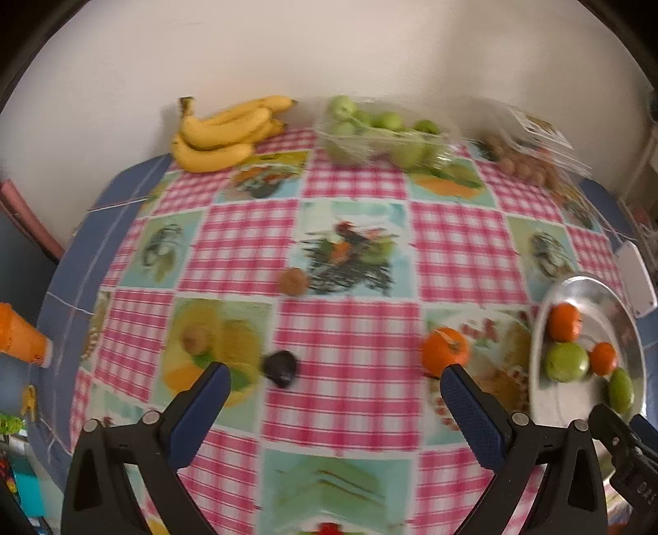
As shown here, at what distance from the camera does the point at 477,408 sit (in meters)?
0.07

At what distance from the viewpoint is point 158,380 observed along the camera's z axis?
190mm

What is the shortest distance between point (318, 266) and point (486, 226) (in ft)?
0.63

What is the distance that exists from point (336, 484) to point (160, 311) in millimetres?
237

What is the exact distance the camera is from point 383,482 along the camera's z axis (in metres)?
0.14

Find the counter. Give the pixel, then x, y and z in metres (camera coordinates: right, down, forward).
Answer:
(350,338), at (0.014, 0.039, 0.200)

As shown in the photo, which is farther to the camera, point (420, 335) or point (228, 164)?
point (228, 164)

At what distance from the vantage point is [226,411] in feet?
0.58

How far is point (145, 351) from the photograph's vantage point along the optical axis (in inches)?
8.08

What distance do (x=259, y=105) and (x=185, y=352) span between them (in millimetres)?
362

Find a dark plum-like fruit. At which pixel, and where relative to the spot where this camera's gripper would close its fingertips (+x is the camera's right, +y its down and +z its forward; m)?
(281, 367), offset (-0.037, 0.022, 0.043)

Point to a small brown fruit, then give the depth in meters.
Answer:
(293, 281), 0.205 meters

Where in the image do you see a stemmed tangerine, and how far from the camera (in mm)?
(445,352), 158 mm

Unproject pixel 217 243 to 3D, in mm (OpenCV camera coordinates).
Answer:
(-130, -52, 260)

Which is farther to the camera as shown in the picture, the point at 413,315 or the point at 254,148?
the point at 254,148

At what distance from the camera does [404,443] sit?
0.516ft

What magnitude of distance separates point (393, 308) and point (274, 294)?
106 mm

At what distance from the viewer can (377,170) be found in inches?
11.50

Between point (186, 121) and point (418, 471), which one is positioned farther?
point (186, 121)

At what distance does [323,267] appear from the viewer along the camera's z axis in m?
0.23

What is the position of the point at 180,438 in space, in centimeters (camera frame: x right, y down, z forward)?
(-4.9, 4.8, 6.0)
